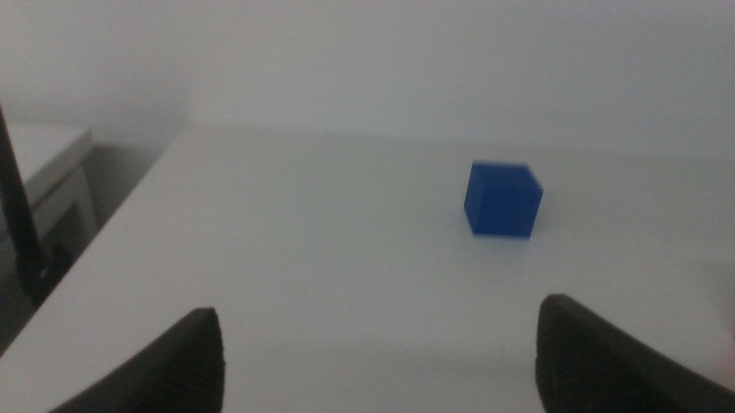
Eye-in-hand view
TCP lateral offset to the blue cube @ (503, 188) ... Right: 11.0 cm
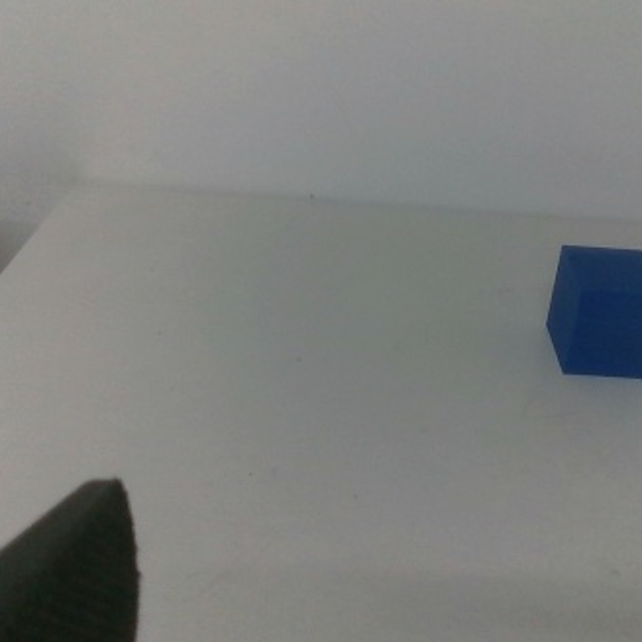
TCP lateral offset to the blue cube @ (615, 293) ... Right: 11.1 cm
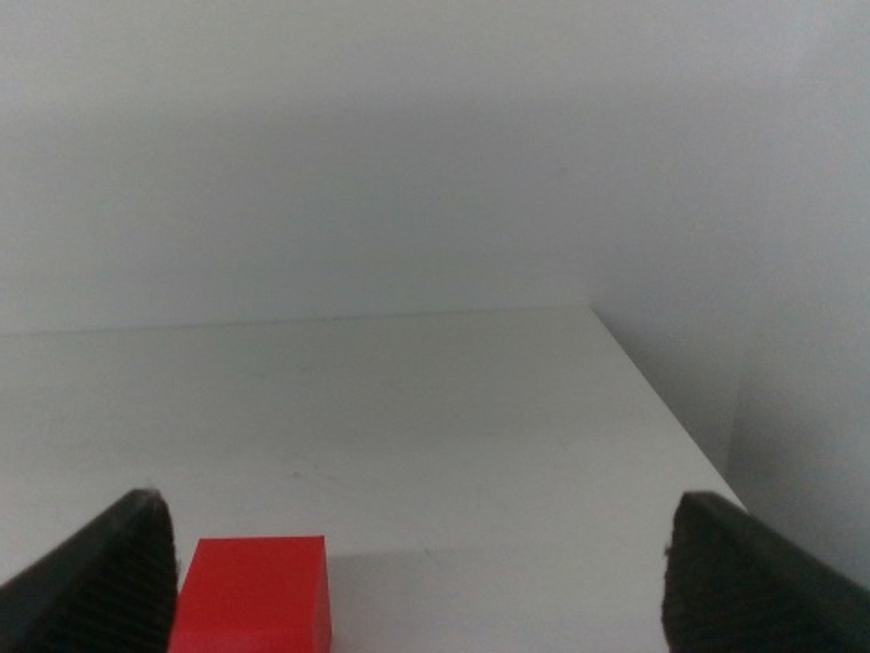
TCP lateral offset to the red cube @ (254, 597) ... Left: 5.1 cm
